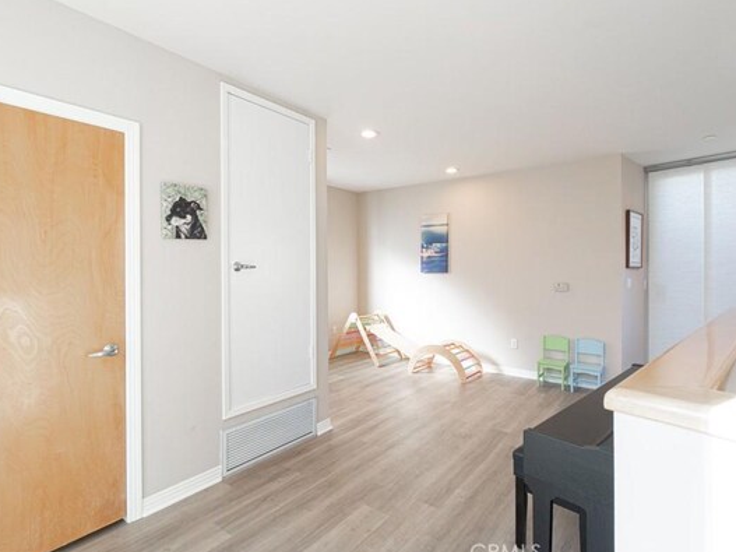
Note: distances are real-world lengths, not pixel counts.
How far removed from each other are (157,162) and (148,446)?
154cm

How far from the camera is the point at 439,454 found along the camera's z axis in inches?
106

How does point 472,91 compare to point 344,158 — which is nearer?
point 472,91

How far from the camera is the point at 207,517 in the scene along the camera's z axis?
205 centimetres

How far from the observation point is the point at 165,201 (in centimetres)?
212

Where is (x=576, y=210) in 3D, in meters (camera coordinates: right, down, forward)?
(2.39, -0.76, 4.18)

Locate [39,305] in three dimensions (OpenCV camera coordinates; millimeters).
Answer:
(-1459, 128, 1739)

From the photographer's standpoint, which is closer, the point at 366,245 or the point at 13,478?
the point at 13,478

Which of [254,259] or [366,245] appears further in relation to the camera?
[366,245]

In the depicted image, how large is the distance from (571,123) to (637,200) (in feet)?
6.38

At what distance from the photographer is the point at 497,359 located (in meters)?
4.83

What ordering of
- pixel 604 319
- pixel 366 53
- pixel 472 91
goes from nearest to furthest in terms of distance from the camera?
1. pixel 366 53
2. pixel 472 91
3. pixel 604 319

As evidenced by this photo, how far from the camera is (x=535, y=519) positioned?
145 cm

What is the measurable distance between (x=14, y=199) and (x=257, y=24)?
53.3 inches

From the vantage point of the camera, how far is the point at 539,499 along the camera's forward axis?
4.71 feet

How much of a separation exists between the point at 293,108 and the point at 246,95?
1.37 ft

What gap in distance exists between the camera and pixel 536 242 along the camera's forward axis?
448cm

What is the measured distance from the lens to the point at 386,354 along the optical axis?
217 inches

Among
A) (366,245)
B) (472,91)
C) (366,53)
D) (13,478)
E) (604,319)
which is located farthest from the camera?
(366,245)

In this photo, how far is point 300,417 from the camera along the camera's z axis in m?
2.89

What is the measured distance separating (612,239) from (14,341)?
480 cm

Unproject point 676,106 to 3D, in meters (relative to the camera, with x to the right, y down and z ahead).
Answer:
(2.36, -1.29, 2.73)

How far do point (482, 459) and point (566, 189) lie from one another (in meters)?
3.19
